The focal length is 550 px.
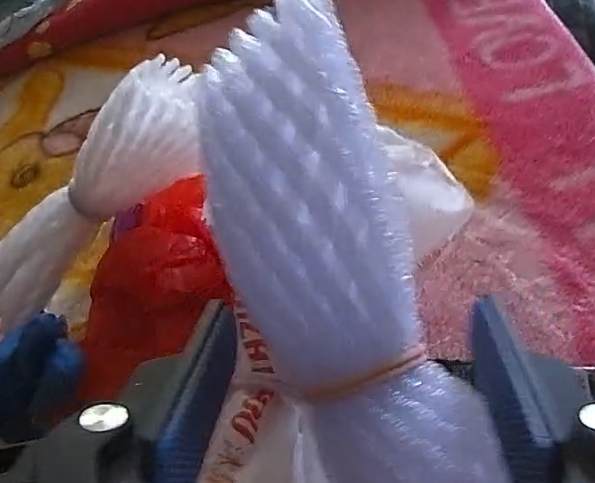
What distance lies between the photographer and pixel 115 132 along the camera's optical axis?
178 millimetres

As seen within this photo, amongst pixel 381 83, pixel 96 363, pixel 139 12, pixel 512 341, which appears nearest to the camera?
pixel 512 341

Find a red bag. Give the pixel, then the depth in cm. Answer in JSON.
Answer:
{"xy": [160, 267], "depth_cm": 18.0}

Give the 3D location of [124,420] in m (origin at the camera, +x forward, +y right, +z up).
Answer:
(0.079, -0.027, -0.028)

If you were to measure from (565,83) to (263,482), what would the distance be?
9.97 inches

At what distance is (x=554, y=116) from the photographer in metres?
0.253

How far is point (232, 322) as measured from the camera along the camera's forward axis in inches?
4.55

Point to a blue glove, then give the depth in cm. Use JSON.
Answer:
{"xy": [26, 374], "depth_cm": 16.8}

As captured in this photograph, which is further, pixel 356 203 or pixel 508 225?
pixel 508 225

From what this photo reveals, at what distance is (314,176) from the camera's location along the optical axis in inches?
4.20

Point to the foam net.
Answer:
(338,294)

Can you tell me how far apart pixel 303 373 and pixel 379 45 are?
10.48 inches

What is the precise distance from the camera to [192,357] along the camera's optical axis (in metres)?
0.097

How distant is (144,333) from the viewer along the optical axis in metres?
0.173

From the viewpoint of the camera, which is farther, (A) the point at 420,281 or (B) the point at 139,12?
(B) the point at 139,12

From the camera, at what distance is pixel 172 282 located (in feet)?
0.579

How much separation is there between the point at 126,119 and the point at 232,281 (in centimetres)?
8.4

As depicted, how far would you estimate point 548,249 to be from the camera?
0.209 m

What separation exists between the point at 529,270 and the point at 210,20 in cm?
31.6

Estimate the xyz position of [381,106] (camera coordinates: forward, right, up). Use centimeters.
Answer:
(28.9, 4.5, 7.3)
